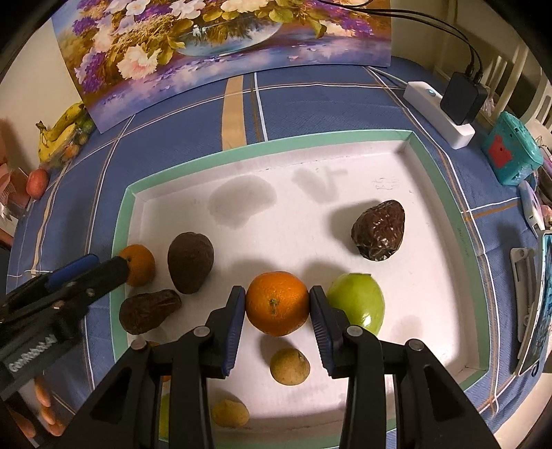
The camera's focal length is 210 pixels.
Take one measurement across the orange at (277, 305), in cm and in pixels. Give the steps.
Physical size ≈ 3.8 cm
Opposite edges: (277, 271), (277, 336)
Size in pixels = 336 − 271 = 65 px
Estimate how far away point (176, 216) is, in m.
0.181
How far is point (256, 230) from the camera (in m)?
0.167
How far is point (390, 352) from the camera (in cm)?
6.7
